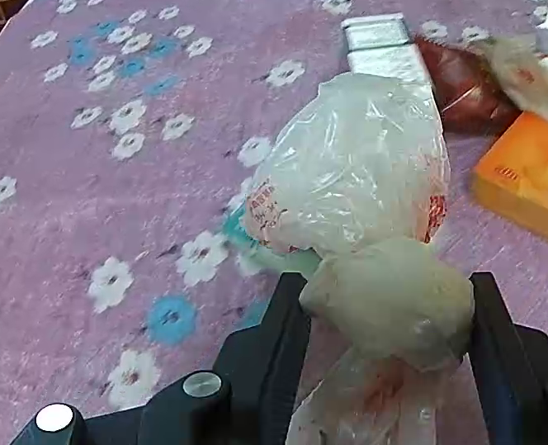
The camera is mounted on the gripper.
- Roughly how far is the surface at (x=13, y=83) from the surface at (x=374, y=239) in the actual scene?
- The vector from the surface at (x=13, y=83) to the surface at (x=374, y=239) has a length of 14.0in.
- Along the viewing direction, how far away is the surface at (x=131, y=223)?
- The z-distance from the camera to the surface at (x=131, y=223) is 9.6in.
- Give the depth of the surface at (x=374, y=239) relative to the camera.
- The surface at (x=374, y=239) sits 4.1in from the camera.
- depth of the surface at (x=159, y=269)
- The distance from the camera to the surface at (x=159, y=269) is 8.8in.
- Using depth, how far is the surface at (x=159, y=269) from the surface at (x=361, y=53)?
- As the crow flies, the surface at (x=159, y=269) to the surface at (x=361, y=53) is 5.7in.
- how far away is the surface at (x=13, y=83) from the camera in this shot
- The camera sees the surface at (x=13, y=83) at a depth of 13.9in.
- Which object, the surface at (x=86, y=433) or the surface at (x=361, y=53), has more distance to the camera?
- In this photo, of the surface at (x=86, y=433) and the surface at (x=361, y=53), the more distant one is the surface at (x=361, y=53).
